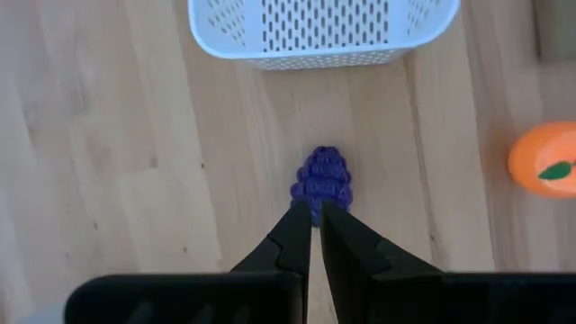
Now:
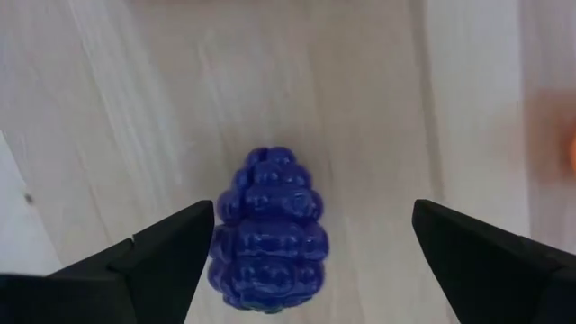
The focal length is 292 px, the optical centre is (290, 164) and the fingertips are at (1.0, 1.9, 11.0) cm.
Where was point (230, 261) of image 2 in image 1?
[302, 196]
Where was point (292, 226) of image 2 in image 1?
[334, 182]
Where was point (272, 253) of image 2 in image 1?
[323, 191]
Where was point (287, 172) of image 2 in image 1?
[334, 158]
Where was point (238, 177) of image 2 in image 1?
[308, 159]
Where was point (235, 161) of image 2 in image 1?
[307, 151]
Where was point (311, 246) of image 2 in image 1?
[343, 193]
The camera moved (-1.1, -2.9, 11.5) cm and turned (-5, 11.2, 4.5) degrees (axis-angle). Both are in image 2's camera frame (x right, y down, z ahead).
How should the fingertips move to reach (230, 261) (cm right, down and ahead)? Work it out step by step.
In image 1: (302, 196)
Lens distortion: small
Without the rotation = (302, 196) rotated by (5, -11.2, -4.5) degrees = (246, 172)
Disparity in y = 172 - 261 = -89 px
Pixels from centre = 172 - 164 = 8 px
Depth = (focal length * move down - pixels from centre * move ahead) / disparity = (292 * (-2.9) - 8 * 11.5) / (-89) = (-846.8 - 92) / (-89) = -938.8 / (-89) = 10.5 cm
Right of the camera = (x - centre x) * depth / focal length = (230 - 290) * 10.5 / 292 = -2.2 cm
Down from the camera = (y - centre y) * depth / focal length = (261 - 164) * 10.5 / 292 = 3.5 cm
From the fingertips = (right, down, depth) - fingertips = (-2.2, 3.5, 10.5) - (1.0, 1.9, 11.0) = (-3.2, 1.6, -0.5) cm
Would closing now pinch that exact spot? maybe
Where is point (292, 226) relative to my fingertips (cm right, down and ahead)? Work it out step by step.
In image 1: (334, 182)
Lens distortion: small
Without the rotation = (334, 182) rotated by (5, -11.2, -4.5) degrees = (277, 155)
Disparity in y = 155 - 226 = -71 px
Pixels from centre = 155 - 164 = -9 px
Depth = (focal length * move down - pixels from centre * move ahead) / disparity = (292 * (-2.9) - (-9) * 11.5) / (-71) = (-846.8 - (-103.5)) / (-71) = -743.3 / (-71) = 10.5 cm
Right of the camera = (x - centre x) * depth / focal length = (292 - 290) * 10.5 / 292 = 0.1 cm
Down from the camera = (y - centre y) * depth / focal length = (226 - 164) * 10.5 / 292 = 2.2 cm
From the fingertips = (right, down, depth) - fingertips = (0.1, 2.2, 10.5) - (1.0, 1.9, 11.0) = (-0.9, 0.3, -0.5) cm
Would closing now pinch that exact spot? yes
